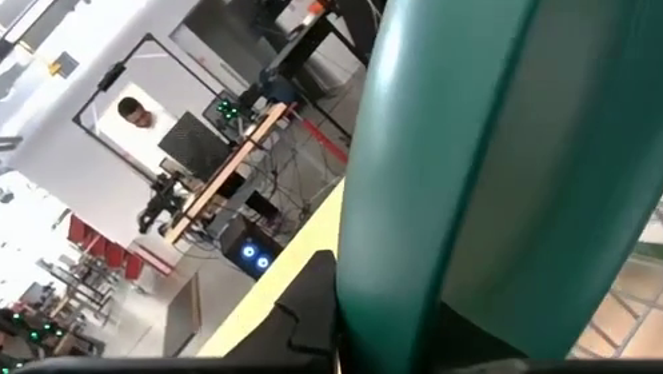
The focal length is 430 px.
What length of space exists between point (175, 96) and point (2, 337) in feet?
7.107

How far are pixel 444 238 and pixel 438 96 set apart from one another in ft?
0.067

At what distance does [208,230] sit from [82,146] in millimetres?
2463

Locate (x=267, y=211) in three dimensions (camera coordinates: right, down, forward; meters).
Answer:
(-0.529, 0.203, 3.506)

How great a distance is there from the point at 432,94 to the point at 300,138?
334.7 cm

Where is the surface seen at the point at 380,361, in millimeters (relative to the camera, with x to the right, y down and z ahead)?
(8, 28, 70)

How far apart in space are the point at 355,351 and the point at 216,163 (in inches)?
117.08

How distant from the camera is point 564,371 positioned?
3.5 cm

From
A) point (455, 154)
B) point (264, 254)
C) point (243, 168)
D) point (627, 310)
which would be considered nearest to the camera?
point (455, 154)

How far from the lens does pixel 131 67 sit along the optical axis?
3461 mm

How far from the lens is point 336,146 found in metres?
3.299

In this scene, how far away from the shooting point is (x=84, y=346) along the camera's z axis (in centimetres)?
288.6

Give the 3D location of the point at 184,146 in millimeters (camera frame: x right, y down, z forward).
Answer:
(-990, -273, 2854)

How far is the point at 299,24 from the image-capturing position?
3.150m

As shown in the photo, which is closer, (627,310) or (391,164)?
(391,164)

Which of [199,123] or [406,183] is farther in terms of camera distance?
[199,123]

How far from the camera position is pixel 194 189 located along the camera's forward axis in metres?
3.137

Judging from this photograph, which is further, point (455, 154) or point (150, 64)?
point (150, 64)

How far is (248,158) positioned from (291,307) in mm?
3120

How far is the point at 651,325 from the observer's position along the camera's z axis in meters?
0.410

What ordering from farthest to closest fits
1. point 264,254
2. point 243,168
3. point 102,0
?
point 102,0 → point 243,168 → point 264,254

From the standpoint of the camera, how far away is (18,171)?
4566mm

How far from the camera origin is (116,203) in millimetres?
4834
